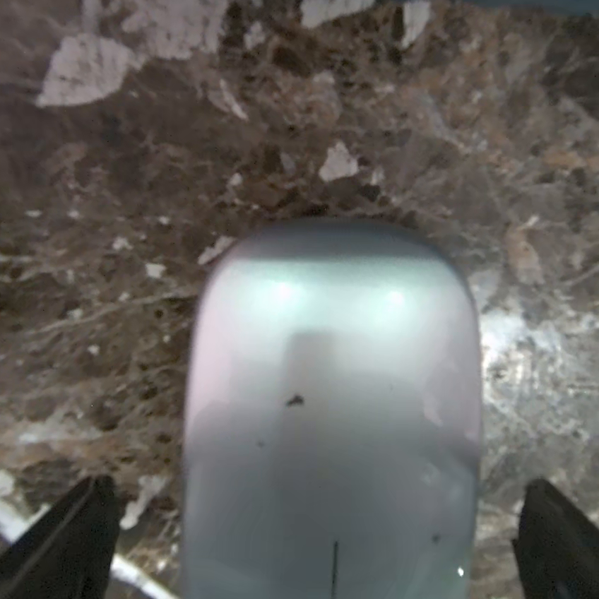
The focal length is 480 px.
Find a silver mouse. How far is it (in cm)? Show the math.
Pixel: (330, 449)
Endpoints: (185, 438), (480, 445)
Size in the image = √((480 - 185)² + (445 - 438)²) = 295 px
Actual size ≈ 5.2 cm
Distance = focal length · actual size / size in the image = 480 · 5.2 / 295 = 8.5 cm
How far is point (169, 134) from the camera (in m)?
0.09
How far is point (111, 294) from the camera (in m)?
0.10
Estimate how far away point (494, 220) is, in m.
0.10
